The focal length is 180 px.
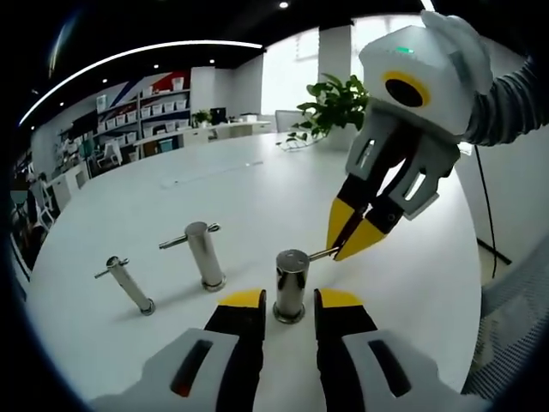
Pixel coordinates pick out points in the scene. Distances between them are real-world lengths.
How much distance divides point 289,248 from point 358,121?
2.073ft

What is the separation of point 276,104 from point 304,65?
112.7cm

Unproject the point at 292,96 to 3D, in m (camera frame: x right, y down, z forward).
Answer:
(0.138, -2.274, 3.116)

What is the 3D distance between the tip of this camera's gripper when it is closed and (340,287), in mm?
66

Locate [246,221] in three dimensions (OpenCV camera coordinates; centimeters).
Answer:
(-5.5, 1.4, 25.1)

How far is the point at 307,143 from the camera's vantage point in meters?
0.822

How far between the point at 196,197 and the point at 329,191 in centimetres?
25.5

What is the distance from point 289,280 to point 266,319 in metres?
0.059

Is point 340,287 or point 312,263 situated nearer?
point 340,287

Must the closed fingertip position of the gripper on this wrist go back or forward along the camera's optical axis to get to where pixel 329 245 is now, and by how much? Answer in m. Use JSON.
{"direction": "forward", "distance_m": 0.030}

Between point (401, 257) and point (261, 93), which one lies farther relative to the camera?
point (261, 93)

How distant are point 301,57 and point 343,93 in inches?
124.19

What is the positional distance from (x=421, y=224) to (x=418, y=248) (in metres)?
0.078

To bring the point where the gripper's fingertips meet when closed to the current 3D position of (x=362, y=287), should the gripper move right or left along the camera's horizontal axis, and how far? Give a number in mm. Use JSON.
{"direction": "right", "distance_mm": 70}

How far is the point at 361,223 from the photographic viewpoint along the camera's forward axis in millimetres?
126

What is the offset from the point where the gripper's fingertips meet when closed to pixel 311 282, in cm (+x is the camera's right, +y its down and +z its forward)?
(2.1, 1.0, 4.7)

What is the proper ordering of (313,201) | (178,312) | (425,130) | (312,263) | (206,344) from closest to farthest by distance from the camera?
1. (206,344)
2. (425,130)
3. (178,312)
4. (312,263)
5. (313,201)

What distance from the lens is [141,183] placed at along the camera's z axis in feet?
1.282

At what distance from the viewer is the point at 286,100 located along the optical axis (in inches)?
129.24

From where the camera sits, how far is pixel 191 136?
2.276 metres

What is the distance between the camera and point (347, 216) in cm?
13.4

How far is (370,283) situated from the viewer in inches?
6.23

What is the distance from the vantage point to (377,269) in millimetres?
173

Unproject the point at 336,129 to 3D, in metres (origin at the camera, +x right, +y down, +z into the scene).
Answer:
(0.211, -0.340, 0.685)

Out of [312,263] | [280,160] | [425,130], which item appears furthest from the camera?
[280,160]

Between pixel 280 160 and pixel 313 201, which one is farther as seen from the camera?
pixel 280 160

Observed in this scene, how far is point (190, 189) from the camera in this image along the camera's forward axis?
0.345 metres
